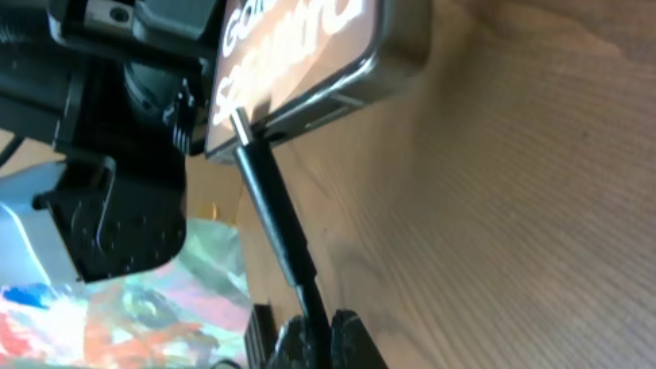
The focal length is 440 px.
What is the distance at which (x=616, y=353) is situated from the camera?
0.17 meters

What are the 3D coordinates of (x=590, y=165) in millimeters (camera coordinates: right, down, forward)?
(111, -8, 190)

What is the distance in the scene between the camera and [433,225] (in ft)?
0.93

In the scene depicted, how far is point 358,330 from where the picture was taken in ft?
0.27

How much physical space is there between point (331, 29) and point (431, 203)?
0.24m

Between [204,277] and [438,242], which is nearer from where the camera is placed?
[438,242]

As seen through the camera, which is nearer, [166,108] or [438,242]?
[166,108]

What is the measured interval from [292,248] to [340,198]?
34.1cm

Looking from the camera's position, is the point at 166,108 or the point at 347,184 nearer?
the point at 166,108

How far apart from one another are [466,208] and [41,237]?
0.758 feet

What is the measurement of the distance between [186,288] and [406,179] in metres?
0.81

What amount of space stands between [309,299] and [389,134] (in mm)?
283

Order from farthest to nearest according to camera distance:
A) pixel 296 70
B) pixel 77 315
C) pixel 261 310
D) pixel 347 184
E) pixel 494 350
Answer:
pixel 77 315, pixel 261 310, pixel 347 184, pixel 494 350, pixel 296 70

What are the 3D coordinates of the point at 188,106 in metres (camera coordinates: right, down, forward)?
(-0.057, -0.032, 0.177)

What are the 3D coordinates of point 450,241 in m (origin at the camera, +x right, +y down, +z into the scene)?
(0.073, 0.034, 0.266)

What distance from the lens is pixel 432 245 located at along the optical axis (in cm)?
28.1

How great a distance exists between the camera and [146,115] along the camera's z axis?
0.20 m

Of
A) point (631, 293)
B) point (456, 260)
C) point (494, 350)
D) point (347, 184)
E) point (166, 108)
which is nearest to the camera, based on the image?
point (631, 293)

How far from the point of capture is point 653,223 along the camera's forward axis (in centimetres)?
16.2

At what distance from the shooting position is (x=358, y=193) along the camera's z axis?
39.6cm

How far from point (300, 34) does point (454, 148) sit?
0.22m

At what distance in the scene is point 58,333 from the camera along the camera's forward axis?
3.149ft

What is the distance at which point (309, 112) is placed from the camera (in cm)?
7.3
